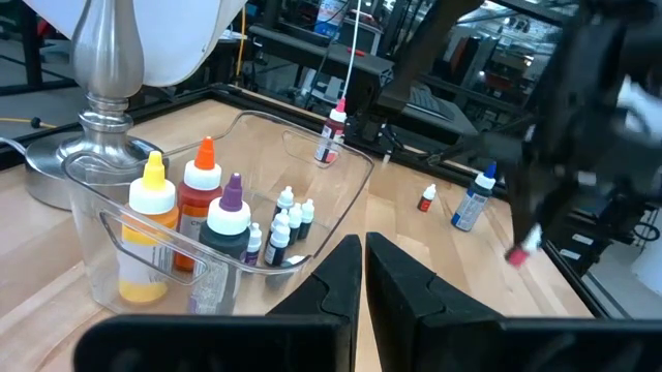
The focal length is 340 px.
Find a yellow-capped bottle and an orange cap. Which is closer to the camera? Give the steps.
Yellow-capped bottle: at (143, 288), depth ≈ 23.0 cm
Orange cap: at (205, 164), depth ≈ 25.4 cm
Compare the depths: 23.0 < 25.4
Closer: yellow-capped bottle
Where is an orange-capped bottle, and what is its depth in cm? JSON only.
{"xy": [199, 190], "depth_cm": 25.5}
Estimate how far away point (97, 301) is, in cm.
24.6
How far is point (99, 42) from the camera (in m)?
0.292
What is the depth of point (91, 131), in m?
0.331
